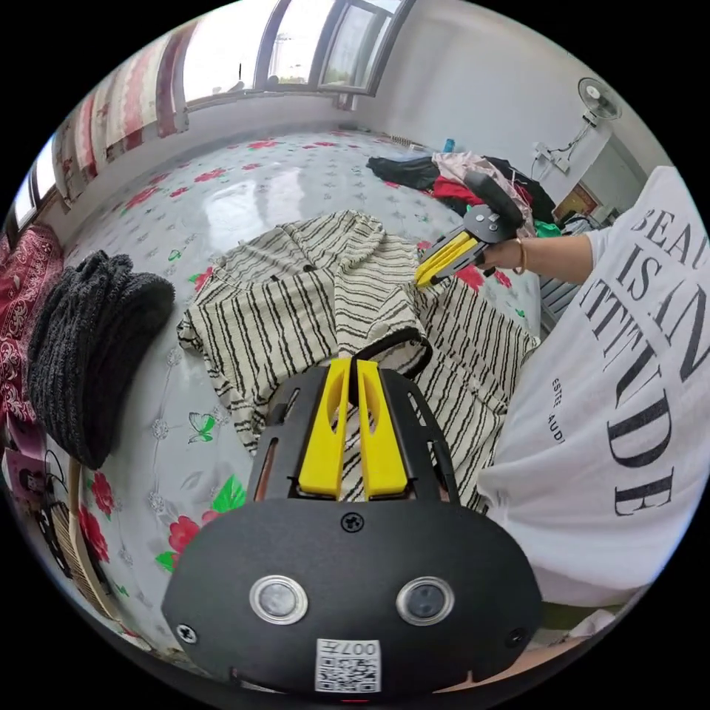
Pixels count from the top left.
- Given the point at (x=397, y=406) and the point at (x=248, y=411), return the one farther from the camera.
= point at (x=248, y=411)
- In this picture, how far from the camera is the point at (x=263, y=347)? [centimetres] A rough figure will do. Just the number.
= 26
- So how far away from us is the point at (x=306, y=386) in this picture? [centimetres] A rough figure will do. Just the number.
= 10
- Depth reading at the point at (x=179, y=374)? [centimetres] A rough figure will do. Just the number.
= 23
